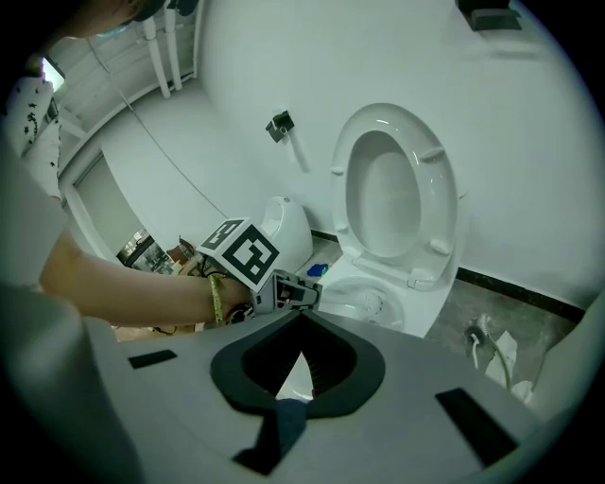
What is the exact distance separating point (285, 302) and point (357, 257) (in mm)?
345

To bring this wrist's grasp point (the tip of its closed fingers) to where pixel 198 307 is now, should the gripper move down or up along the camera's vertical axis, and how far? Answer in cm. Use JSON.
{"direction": "down", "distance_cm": 2.2}

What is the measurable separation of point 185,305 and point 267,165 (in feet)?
4.933

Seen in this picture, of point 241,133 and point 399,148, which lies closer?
point 399,148

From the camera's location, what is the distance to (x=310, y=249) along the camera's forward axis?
1300 millimetres

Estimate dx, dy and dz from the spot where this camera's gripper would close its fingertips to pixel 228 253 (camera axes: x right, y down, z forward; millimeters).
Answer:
(-69, -42, 30)

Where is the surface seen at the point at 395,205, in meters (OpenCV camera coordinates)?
(0.246, -0.098, 0.331)

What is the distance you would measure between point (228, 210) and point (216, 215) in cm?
16.0

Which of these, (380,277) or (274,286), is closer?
(274,286)

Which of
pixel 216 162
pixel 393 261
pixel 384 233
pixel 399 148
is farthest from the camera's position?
pixel 216 162

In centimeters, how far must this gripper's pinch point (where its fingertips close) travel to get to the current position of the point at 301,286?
11.2

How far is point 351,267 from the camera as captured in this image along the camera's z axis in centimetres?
50.4

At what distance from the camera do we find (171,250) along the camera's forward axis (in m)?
1.352

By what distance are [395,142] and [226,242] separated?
0.368m

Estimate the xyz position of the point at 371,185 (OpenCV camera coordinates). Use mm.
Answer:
(194, -161, 365)

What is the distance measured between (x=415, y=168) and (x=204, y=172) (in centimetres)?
205.1

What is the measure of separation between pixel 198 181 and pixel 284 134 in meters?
1.352

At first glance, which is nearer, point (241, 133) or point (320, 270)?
point (320, 270)

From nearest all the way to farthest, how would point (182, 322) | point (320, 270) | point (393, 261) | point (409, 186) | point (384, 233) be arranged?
point (182, 322), point (409, 186), point (393, 261), point (384, 233), point (320, 270)

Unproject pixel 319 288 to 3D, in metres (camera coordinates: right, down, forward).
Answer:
(0.033, 0.087, 0.260)

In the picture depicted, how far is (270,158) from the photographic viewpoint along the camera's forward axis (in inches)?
47.48

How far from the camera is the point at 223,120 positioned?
4.360 feet

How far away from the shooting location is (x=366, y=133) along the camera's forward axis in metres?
0.265

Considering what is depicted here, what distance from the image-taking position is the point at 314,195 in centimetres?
112.0

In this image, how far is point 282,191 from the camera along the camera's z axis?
1464 mm

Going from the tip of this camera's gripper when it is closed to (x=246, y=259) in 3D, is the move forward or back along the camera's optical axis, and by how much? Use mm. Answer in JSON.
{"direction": "forward", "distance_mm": 42}

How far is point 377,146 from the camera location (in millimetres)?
285
